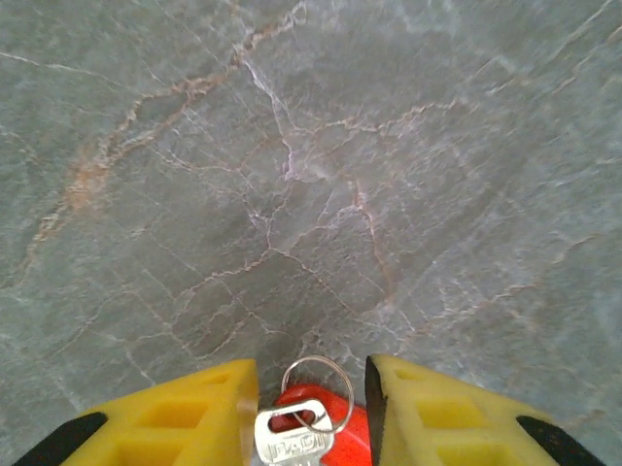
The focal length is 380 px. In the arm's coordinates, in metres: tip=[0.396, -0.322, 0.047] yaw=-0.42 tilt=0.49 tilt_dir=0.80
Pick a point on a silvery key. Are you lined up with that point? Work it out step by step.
Silvery key: at (290, 446)
Going straight down, the gripper lands at: (295, 342)
Error right in the picture ≈ -0.003 m
Error up in the picture ≈ -0.033 m
Picture right, in the arm's axes = (cos(yaw), sin(yaw)) = (cos(-0.42), sin(-0.42)) = (0.913, -0.408)
Picture up, in the arm's axes = (-sin(yaw), cos(yaw)) = (0.408, 0.913)
Move = error right · picture right + error up · picture up = -0.003 · (0.913, -0.408) + (-0.033) · (0.408, 0.913) = (-0.016, -0.029) m
New position = tip + move = (0.396, -0.322) + (-0.016, -0.029) = (0.380, -0.351) m
Length of the move = √((-0.016)² + (-0.029)²) = 0.033 m
Lined up (within 0.02 m)? 0.033 ≥ 0.02, so no
